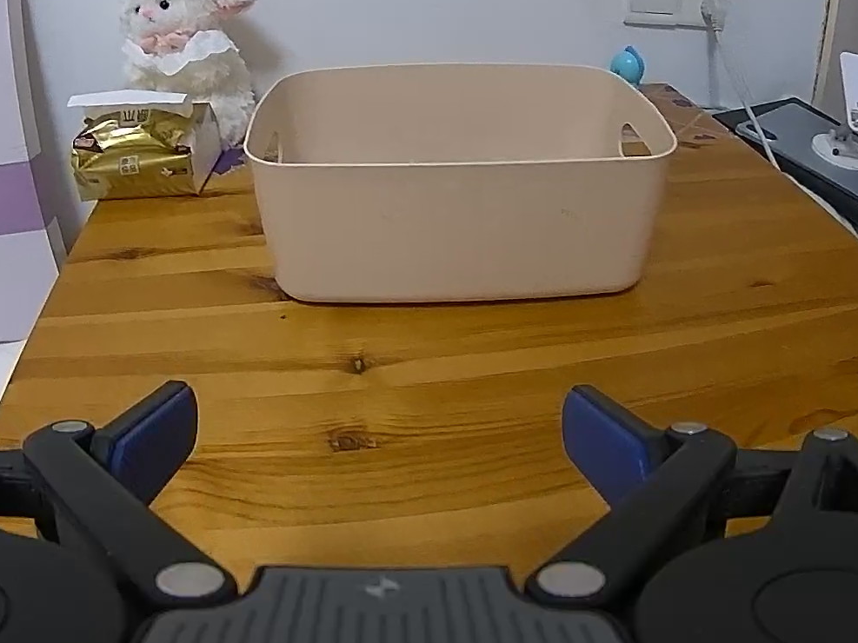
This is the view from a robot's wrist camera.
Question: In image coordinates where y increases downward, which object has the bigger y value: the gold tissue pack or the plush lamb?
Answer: the gold tissue pack

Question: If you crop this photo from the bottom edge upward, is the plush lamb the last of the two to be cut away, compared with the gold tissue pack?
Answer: yes

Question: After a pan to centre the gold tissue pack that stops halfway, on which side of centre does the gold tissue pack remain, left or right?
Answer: left

